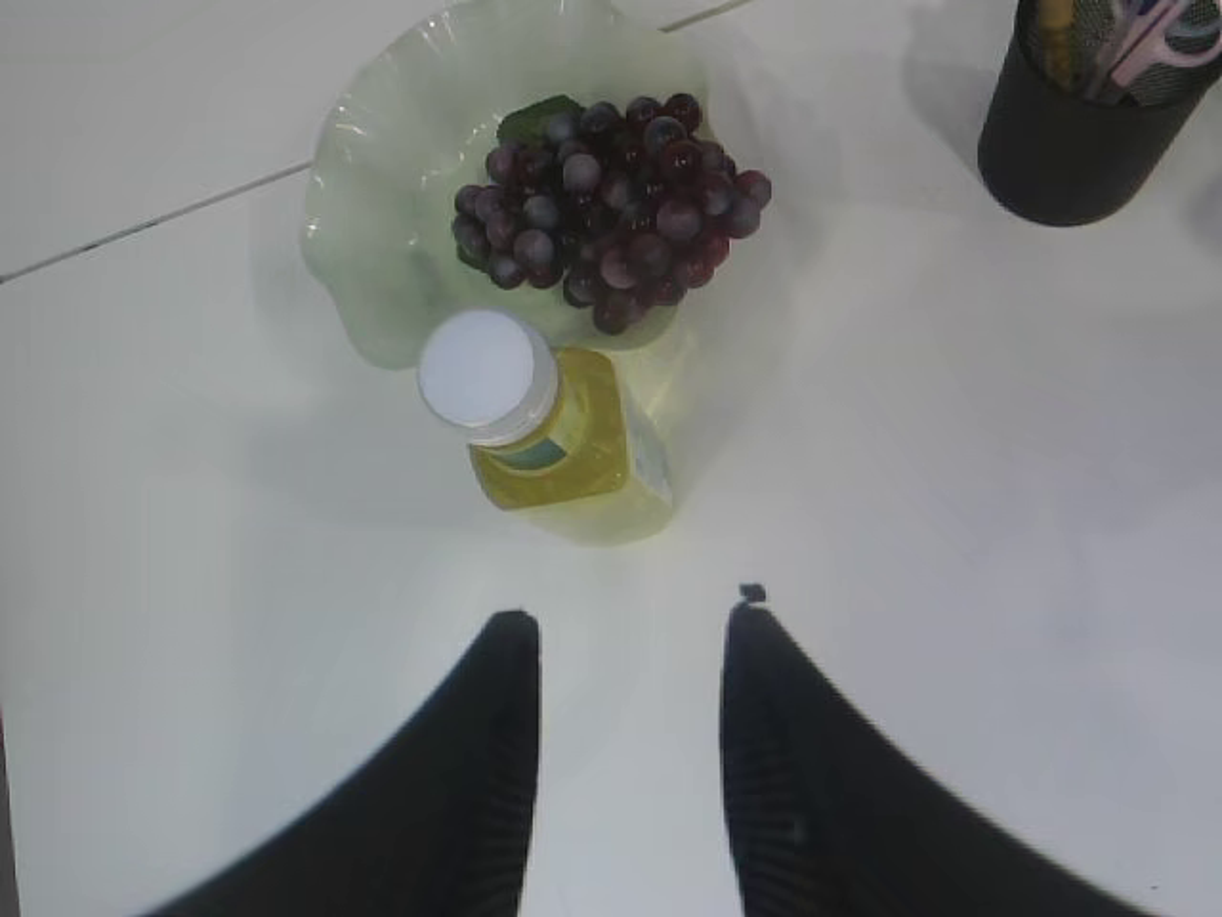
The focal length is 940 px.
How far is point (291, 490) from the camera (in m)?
0.516
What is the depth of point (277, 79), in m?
0.589
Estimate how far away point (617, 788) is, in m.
0.440
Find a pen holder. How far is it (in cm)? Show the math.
Pixel: (1062, 161)
Edge pixels: (993, 96), (1162, 155)
Span in the image = sqrt((1162 - 993)^2 + (155 - 96)^2) = 179 px
Actual span ≈ 7.5 cm
Distance = focal length * actual span / span in the image = 940 * 7.5 / 179 = 39.4 cm
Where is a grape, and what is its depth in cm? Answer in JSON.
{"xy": [676, 214], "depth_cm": 39.5}
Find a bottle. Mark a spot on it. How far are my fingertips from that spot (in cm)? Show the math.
Where the fingertips would meet: at (634, 706), depth ≈ 12.0 cm
Bottle: at (566, 453), depth ≈ 33.0 cm
Ahead = object depth - fingertip depth = 33.0 - 12.0 = 21.0 cm
Right of the fingertips ≈ -1.9 cm
Down from the fingertips ≈ -2.7 cm
Total distance = sqrt(ahead^2 + right^2 + down^2) = sqrt(21.0^2 + (-1.9)^2 + (-2.7)^2) = 21.3 cm
